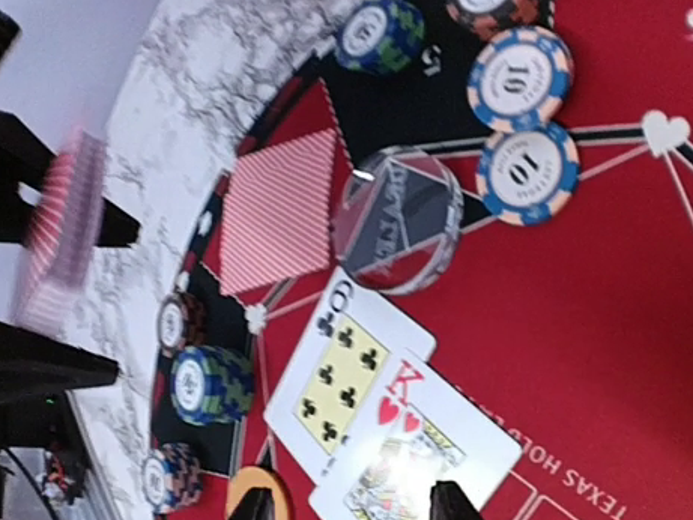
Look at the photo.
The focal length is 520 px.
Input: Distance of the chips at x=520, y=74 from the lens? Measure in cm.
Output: I'd estimate 16.9 cm.
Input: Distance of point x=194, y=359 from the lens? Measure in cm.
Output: I'd estimate 25.5 cm.
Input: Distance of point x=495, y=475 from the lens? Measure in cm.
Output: I'd estimate 16.2 cm.
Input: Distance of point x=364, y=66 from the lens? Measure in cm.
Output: I'd estimate 22.4 cm.
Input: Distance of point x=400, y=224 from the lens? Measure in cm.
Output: I'd estimate 20.5 cm.
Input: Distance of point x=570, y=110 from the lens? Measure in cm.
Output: I'd estimate 16.8 cm.
